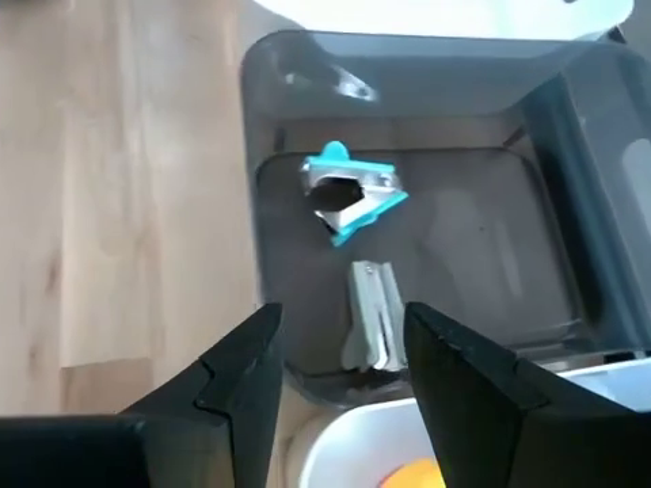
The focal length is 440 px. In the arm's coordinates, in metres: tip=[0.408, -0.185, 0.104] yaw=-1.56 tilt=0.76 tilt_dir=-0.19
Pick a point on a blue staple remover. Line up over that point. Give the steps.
Blue staple remover: at (350, 191)
Going straight down, the gripper lands at: (288, 367)
Offset right in the picture ≈ 0.027 m
Offset up in the picture ≈ 0.084 m
Picture right, in the arm's axes = (cos(yaw), sin(yaw)) = (cos(-1.56), sin(-1.56)) = (0.011, -1.000)
Picture up, in the arm's axes = (-sin(yaw), cos(yaw)) = (1.000, 0.011)
Move = offset right × picture right + offset up × picture up = 0.027 × (0.011, -1.000) + 0.084 × (1.000, 0.011) = (0.084, -0.026) m
New position = tip + move = (0.408, -0.185) + (0.084, -0.026) = (0.492, -0.211) m
Length of the move = √(0.084² + (-0.026)²) = 0.088 m
Lined up before the move (within 0.02 m)? 0.088 ≥ 0.02, so no
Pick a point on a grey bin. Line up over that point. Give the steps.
Grey bin: at (273, 191)
Going straight down, the gripper lands at: (288, 367)
Offset right in the picture ≈ -0.010 m
Offset up in the picture ≈ 0.089 m
Picture right, in the arm's axes = (cos(yaw), sin(yaw)) = (cos(-1.56), sin(-1.56)) = (0.011, -1.000)
Picture up, in the arm's axes = (-sin(yaw), cos(yaw)) = (1.000, 0.011)
Move = offset right × picture right + offset up × picture up = -0.010 × (0.011, -1.000) + 0.089 × (1.000, 0.011) = (0.089, 0.011) m
New position = tip + move = (0.408, -0.185) + (0.089, 0.011) = (0.497, -0.174) m
Length of the move = √(0.089² + 0.011²) = 0.090 m
Lined up before the move (within 0.02 m)? 0.090 ≥ 0.02, so no
